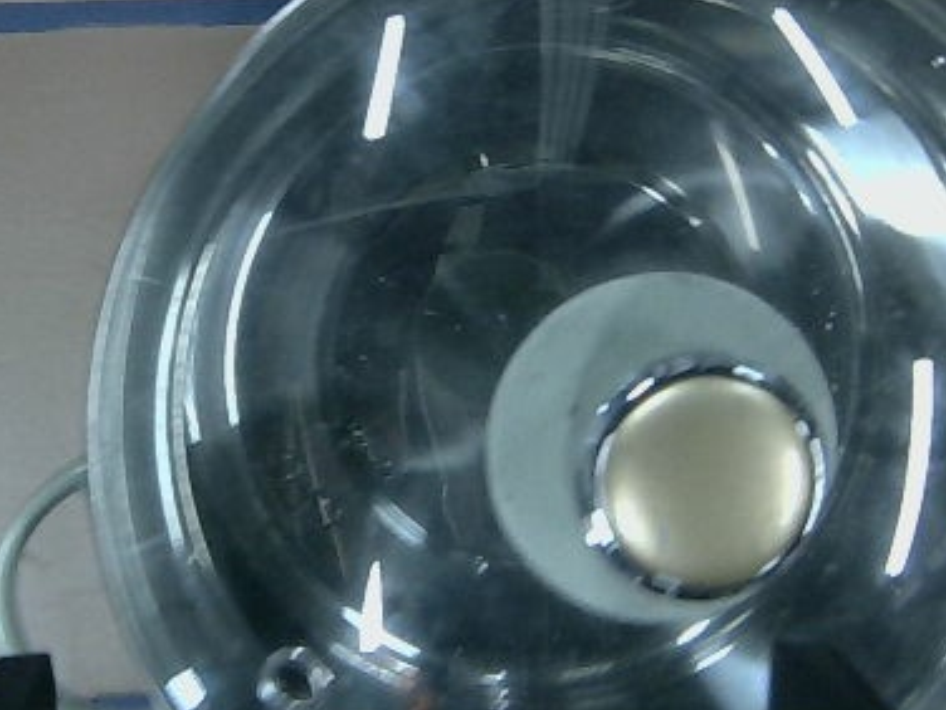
(1) Hey, how wide's the pale round knob? Tell me briefly.
Solution: The width across the pale round knob works out to 1.5 in.
(2) What is the distance between the camera and the pale round knob? Tell me briefly.
Solution: The range from the camera to the pale round knob is 8.0 in.
